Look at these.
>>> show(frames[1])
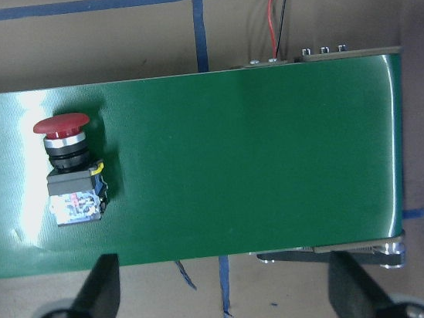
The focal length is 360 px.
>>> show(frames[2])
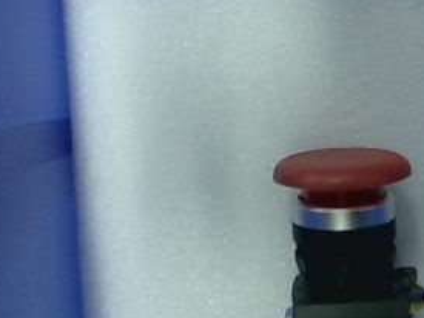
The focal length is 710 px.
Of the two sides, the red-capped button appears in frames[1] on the left.
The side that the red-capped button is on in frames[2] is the right.
